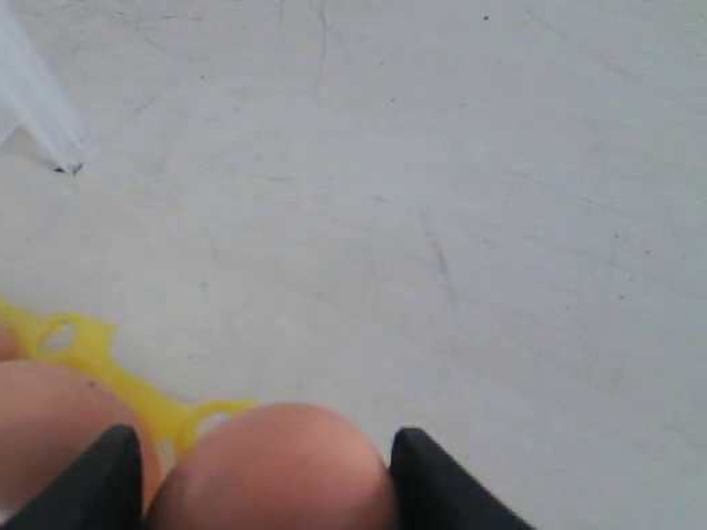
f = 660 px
the held egg located at <268, 527> from gripper fingertips: 0.03 m.
